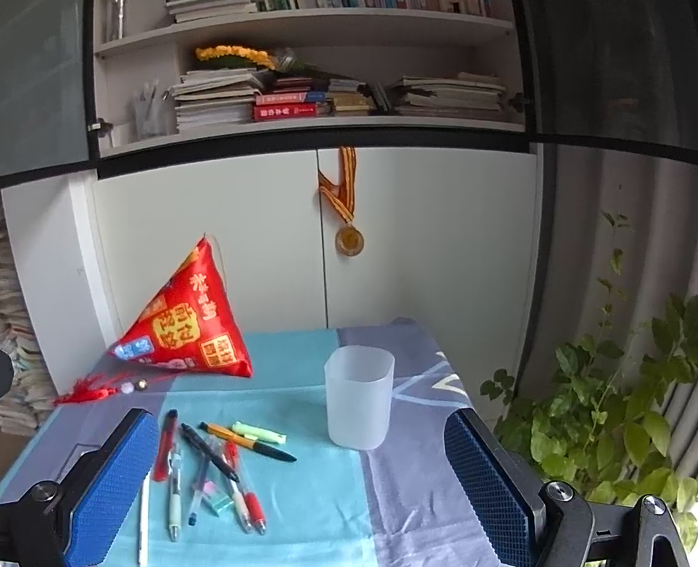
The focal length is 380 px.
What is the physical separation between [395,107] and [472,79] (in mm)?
217

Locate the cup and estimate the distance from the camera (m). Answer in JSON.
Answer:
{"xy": [359, 397], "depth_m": 0.358}

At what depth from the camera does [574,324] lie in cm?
80.9

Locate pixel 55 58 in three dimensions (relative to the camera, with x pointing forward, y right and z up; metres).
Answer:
(0.535, -0.615, 0.515)

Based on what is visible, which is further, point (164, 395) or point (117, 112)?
point (117, 112)

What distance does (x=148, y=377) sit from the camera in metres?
0.502

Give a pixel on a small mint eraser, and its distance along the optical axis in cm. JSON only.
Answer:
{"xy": [219, 502], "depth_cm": 29.8}

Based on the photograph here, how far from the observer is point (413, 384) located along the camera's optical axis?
49.4 cm

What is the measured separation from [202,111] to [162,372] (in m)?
0.566

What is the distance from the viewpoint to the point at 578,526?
2.21 inches

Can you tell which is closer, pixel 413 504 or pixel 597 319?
pixel 413 504

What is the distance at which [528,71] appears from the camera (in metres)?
0.725

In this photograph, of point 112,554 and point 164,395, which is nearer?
point 112,554

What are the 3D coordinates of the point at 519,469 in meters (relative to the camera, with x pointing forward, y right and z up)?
(0.079, 0.043, -0.044)

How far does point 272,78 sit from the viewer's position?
82.6 centimetres

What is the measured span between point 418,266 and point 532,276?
31.8 cm

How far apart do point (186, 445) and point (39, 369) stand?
892mm

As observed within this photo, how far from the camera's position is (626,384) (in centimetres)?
50.6

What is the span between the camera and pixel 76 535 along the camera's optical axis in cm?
5.0
